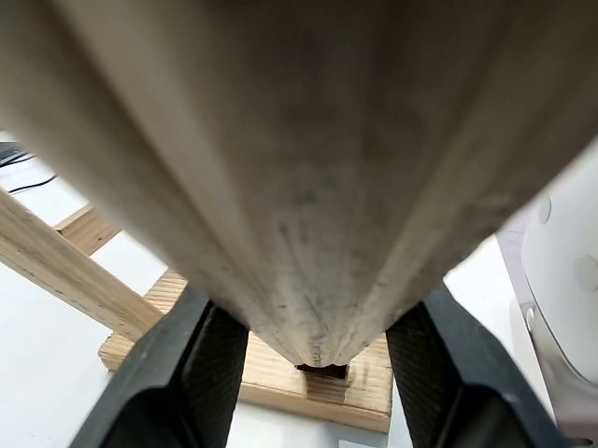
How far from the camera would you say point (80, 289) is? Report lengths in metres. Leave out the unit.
0.148
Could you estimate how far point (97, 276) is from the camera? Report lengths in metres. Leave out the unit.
0.153
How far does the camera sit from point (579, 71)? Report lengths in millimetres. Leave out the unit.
29
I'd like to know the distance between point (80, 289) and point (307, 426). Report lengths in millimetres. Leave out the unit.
161
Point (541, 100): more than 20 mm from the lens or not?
Yes
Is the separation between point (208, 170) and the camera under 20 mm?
No
